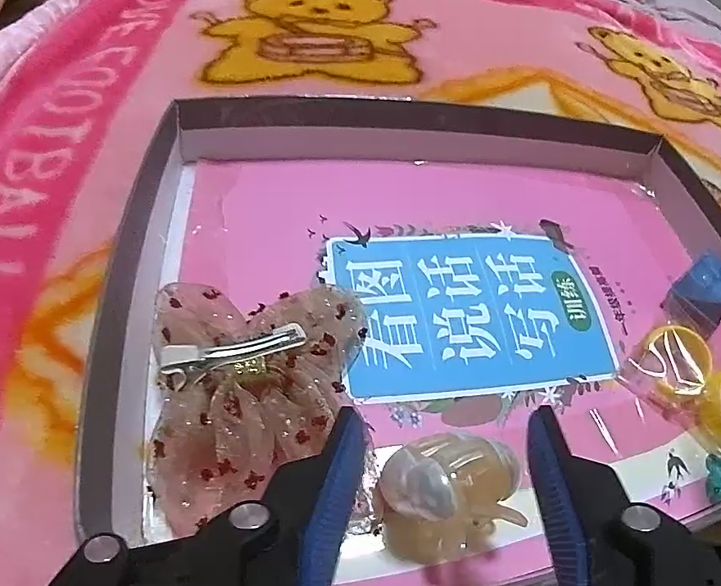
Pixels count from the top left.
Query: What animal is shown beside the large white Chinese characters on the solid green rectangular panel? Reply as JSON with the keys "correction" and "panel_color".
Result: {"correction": "The rectangular panel behind the large white characters is blue, not green; a dark bird is shown at its upper left corner.", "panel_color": "blue"}
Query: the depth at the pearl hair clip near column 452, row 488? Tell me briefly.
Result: 12.7 cm, roughly.
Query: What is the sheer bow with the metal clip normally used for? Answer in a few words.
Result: Decorating and holding hair
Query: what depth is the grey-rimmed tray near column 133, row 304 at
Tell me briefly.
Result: Roughly 17.8 cm from the viewpoint.
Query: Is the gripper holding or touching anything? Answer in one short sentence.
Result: The gripper's open jaws are around a shiny, translucent peach object, but they don't appear to be gripping it.
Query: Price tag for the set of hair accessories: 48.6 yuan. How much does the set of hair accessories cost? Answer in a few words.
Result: 48.6 yuan
